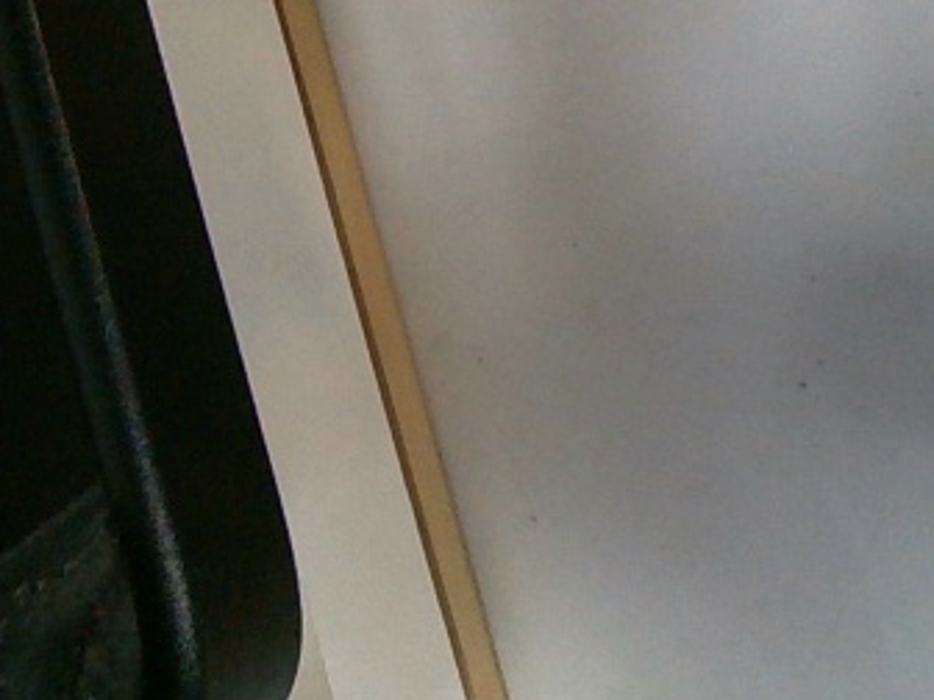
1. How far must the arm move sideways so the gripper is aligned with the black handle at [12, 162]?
2.1 in to the left
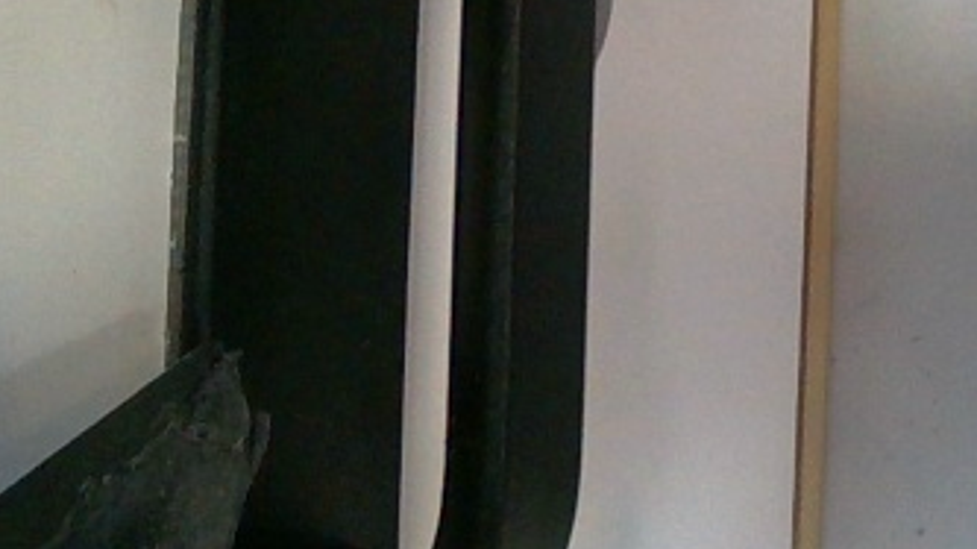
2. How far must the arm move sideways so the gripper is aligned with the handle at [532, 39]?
0.6 in to the left
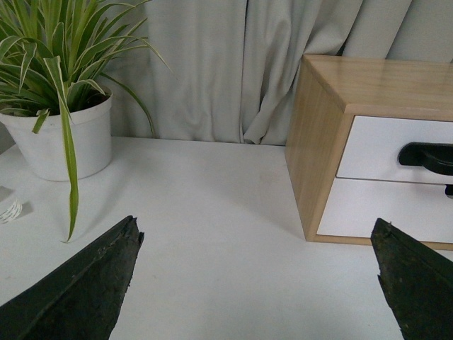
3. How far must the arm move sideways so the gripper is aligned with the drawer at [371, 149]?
6.0 in to the right
